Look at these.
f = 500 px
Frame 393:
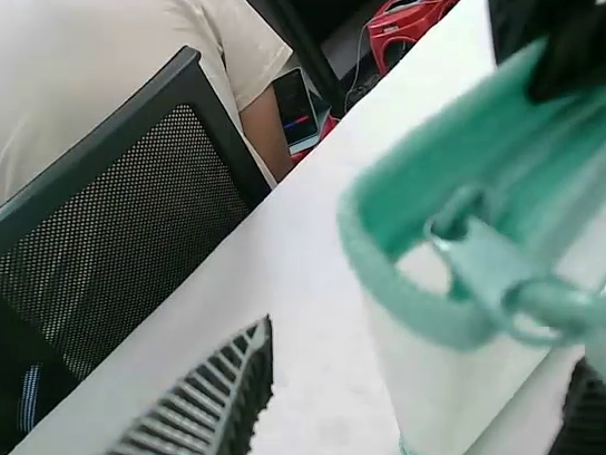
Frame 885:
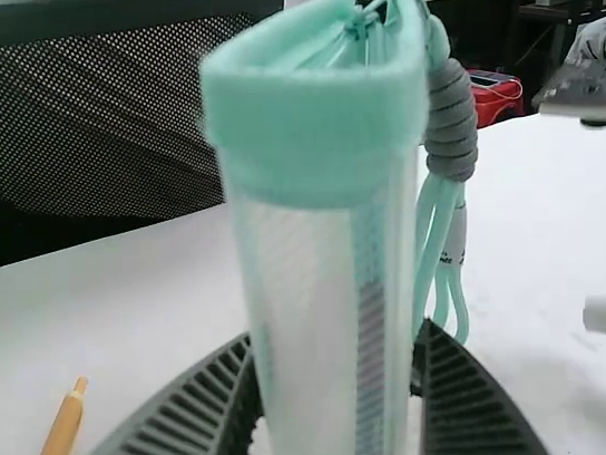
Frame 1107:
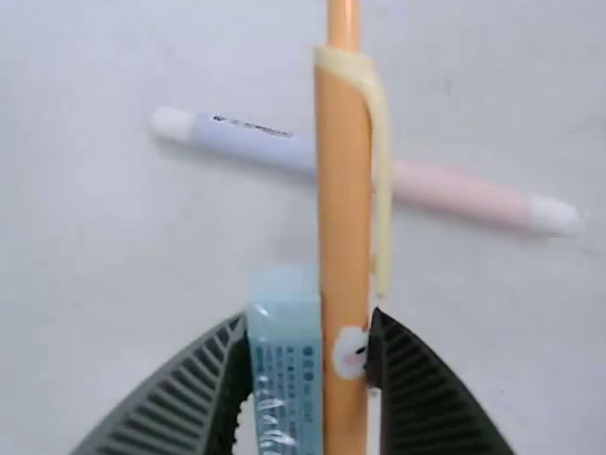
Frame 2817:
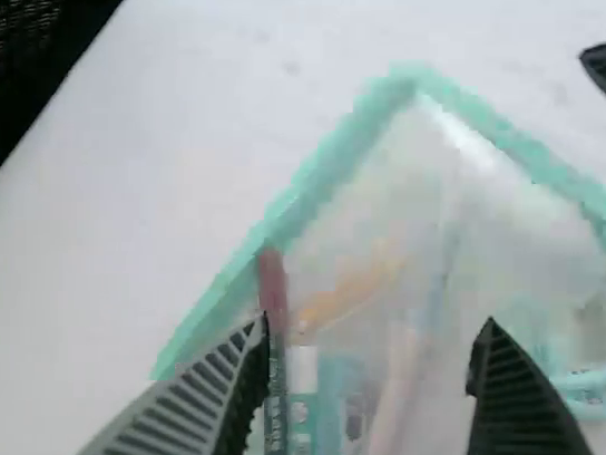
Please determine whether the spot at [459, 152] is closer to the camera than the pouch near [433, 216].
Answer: no
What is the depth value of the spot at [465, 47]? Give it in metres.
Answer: 0.277 m
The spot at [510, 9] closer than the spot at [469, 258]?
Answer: no
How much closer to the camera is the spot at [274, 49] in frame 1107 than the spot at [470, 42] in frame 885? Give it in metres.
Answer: 1.804 m
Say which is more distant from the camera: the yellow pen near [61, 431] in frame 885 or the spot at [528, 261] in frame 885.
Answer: the spot at [528, 261] in frame 885
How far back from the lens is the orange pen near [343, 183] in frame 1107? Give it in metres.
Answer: 0.104 m
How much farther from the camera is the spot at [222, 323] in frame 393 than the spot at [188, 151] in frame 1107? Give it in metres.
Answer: 0.204 m
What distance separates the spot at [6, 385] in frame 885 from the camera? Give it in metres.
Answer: 0.290 m
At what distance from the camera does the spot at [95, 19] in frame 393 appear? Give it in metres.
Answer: 0.547 m
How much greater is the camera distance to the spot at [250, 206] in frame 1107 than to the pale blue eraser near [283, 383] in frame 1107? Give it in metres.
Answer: 0.079 m
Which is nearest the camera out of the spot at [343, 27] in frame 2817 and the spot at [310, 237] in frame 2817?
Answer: the spot at [310, 237] in frame 2817
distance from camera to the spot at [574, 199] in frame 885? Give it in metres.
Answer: 0.416 m
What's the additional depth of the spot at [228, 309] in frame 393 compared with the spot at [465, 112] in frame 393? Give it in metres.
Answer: 0.322 m
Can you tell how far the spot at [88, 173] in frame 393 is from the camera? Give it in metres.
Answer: 0.413 m
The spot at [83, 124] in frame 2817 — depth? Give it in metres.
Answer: 0.348 m
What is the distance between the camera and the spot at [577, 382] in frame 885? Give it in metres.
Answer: 0.264 m
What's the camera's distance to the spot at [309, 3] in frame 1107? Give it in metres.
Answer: 0.175 m
